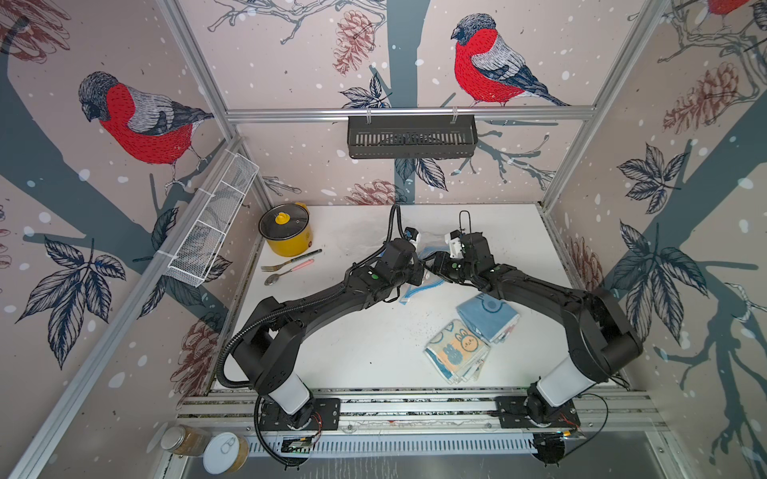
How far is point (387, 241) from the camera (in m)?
0.659
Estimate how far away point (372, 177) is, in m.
1.176
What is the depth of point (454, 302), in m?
0.947
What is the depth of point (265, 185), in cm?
118.9
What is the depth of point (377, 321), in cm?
91.0
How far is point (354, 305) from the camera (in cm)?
57.1
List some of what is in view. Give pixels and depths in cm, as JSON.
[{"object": "bunny print folded towel", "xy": [453, 339], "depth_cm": 85.0}, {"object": "pink handled spoon", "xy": [273, 278], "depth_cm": 101.5}, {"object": "glass lid yellow knob", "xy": [285, 221], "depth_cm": 100.4}, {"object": "green handled fork", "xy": [265, 269], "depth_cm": 102.9}, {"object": "yellow electric pot", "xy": [286, 228], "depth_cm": 100.0}, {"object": "black hanging wire basket", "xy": [367, 139], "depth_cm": 94.8}]
